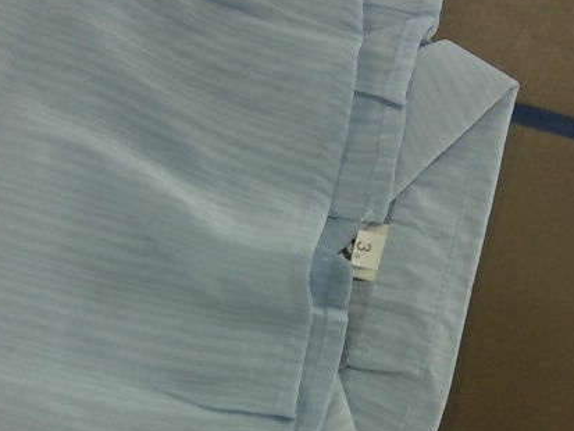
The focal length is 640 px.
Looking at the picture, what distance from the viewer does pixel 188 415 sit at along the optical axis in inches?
10.10

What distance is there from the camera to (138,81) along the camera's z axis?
0.281m

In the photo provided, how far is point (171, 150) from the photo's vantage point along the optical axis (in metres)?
0.277

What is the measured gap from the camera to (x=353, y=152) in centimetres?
27.2

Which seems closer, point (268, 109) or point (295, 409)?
point (295, 409)

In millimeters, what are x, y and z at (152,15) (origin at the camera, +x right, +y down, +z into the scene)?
(-58, -86, 285)

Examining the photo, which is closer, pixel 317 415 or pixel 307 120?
pixel 317 415

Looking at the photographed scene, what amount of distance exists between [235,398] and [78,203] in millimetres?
101

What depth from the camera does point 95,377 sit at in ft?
0.850

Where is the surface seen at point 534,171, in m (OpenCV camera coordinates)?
(0.106, -0.019, 0.269)

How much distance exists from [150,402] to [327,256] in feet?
0.299

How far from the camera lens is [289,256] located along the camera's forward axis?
267 millimetres

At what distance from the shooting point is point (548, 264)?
0.263 meters

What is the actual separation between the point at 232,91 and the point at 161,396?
13.1 centimetres

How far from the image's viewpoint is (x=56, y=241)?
0.877ft

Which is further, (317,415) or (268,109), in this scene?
(268,109)

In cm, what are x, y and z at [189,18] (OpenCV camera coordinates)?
(-4.2, -8.5, 28.6)

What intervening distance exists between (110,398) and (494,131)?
19.1cm

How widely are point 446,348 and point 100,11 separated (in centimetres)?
20.4

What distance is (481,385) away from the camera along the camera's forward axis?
0.840 feet

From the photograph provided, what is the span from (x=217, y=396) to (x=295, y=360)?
34mm
